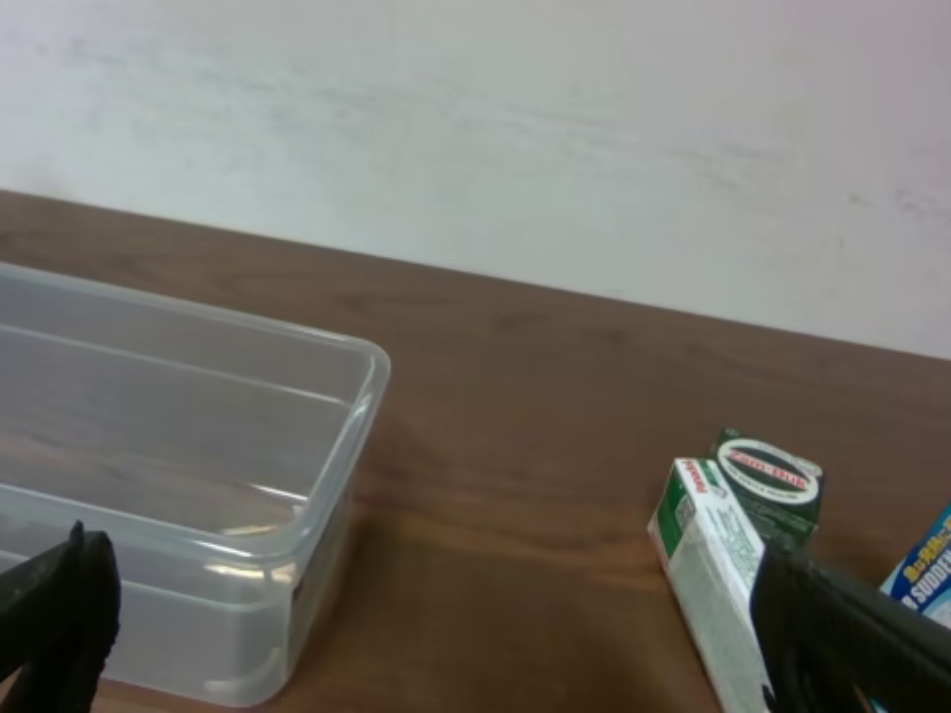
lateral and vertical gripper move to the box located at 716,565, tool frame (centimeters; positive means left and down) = -12, 13
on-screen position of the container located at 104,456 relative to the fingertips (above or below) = above
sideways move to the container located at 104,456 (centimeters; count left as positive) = 18
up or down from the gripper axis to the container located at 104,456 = down
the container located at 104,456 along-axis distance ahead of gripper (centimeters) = 21
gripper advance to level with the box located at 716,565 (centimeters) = 14
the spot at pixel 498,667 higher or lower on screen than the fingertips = lower
